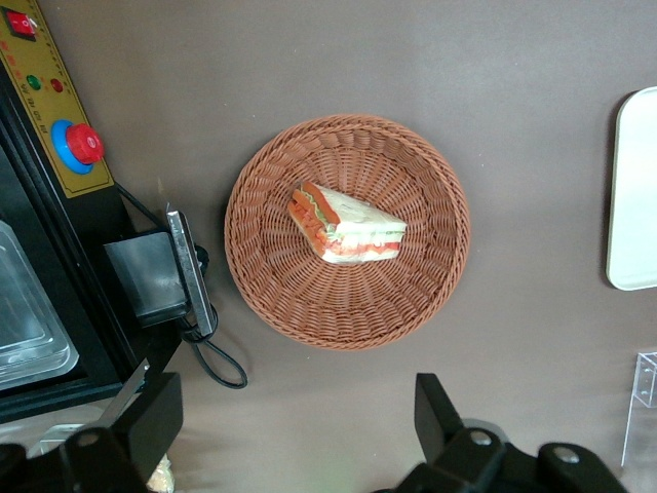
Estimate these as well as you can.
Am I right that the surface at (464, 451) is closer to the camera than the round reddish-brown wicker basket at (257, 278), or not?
Yes

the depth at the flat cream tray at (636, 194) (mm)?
It's roughly 517 millimeters from the lens.

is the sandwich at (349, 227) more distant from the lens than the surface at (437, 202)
No

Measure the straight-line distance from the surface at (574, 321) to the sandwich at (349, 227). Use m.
They're about 0.406 meters apart.

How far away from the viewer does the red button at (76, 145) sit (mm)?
That's 406 millimeters.

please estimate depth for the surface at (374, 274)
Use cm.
The camera is 53.7 centimeters from the surface at (374, 274).

